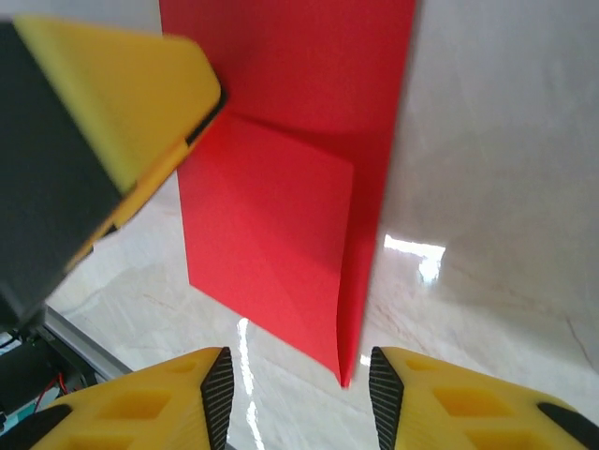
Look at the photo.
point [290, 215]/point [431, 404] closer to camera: Point [431, 404].
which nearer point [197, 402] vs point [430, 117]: Point [197, 402].
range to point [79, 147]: 70 mm.
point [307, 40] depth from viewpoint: 100 mm.
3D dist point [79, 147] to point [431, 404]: 80 mm.
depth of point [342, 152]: 107 mm.
